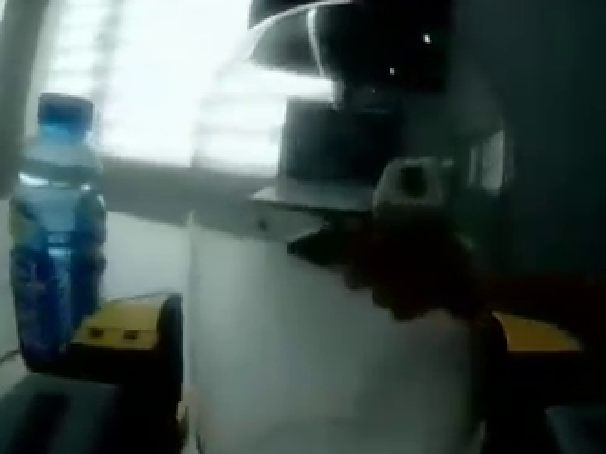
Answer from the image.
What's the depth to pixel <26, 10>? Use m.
1.844 m
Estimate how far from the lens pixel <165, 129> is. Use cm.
154.8 cm
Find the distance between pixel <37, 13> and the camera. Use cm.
180.3 cm
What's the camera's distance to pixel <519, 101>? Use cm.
108.0 cm
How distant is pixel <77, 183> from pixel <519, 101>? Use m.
1.273 m
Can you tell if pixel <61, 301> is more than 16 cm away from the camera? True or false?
True
